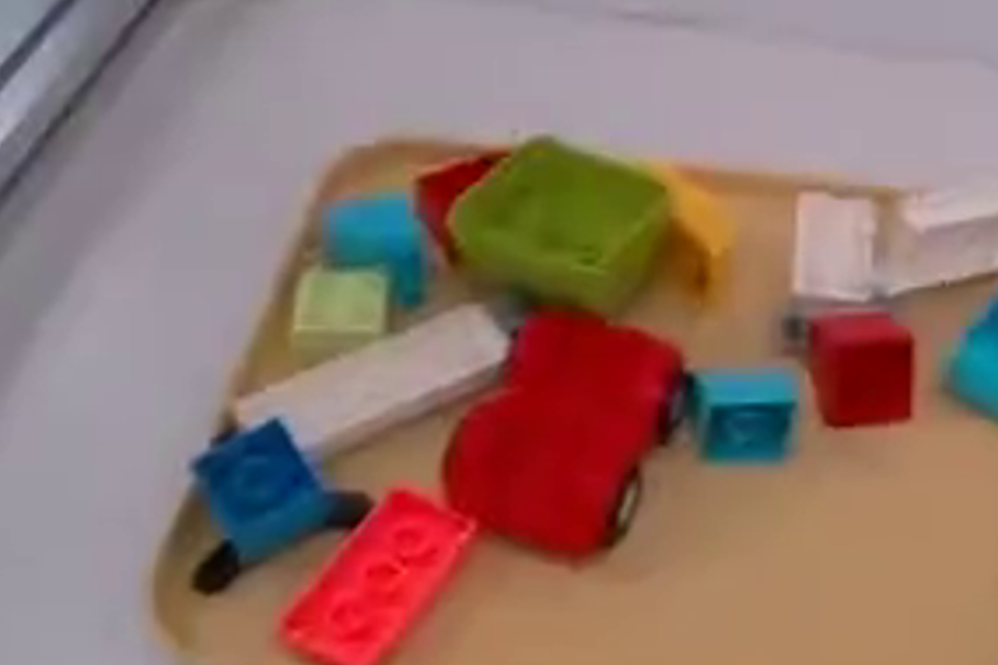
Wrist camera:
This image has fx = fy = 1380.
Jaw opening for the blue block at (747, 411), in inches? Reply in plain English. The blue block at (747, 411) is approximately 1.4 in in width.
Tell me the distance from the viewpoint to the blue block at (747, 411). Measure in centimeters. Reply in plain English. In camera coordinates, the blue block at (747, 411) has a depth of 47.1 cm.
